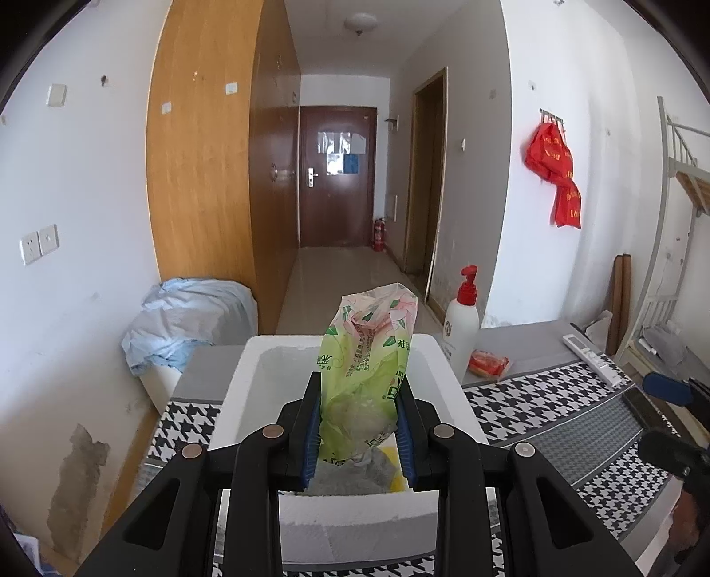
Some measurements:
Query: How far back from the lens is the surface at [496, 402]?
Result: 14.8 in.
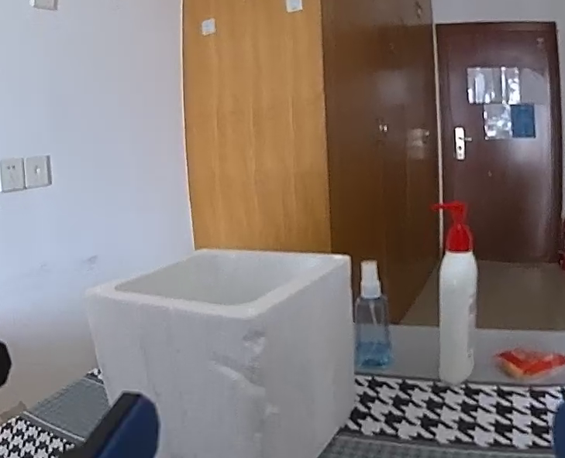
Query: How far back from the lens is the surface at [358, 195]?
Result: 73.5 in.
